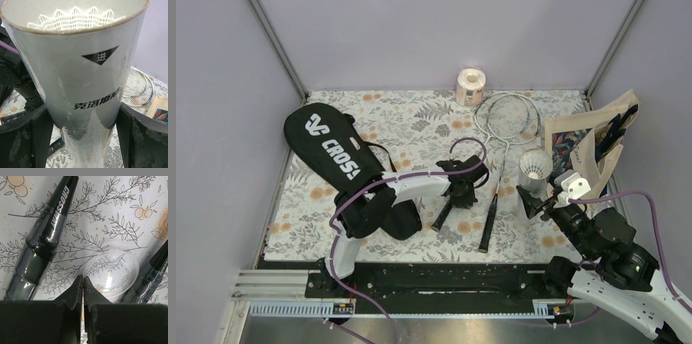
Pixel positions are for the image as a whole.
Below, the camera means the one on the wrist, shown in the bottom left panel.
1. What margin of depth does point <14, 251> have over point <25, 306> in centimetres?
about 8.4 cm
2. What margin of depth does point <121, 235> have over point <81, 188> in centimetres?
about 3.1 cm
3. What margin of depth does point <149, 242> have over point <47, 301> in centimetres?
about 11.5 cm
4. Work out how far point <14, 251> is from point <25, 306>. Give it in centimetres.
about 9.8 cm
